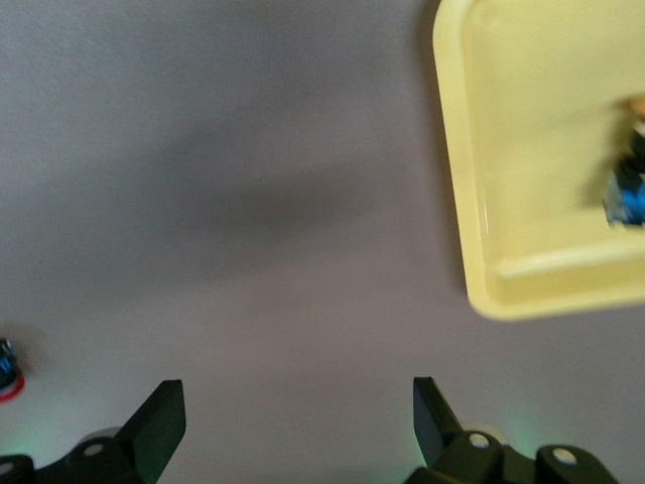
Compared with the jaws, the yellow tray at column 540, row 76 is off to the right.
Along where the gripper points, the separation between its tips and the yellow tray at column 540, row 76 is 0.09 m.
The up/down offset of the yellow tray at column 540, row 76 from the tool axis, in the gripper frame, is 0.15 m up.
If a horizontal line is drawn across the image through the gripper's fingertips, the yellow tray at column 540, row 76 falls above it.
